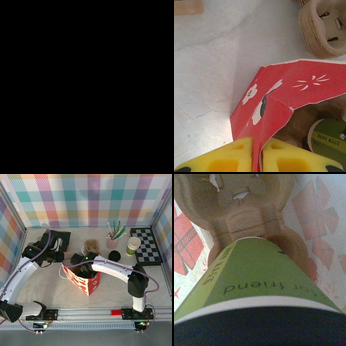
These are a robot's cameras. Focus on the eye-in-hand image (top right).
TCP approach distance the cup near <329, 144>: 10.9 cm.
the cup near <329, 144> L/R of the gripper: Right.
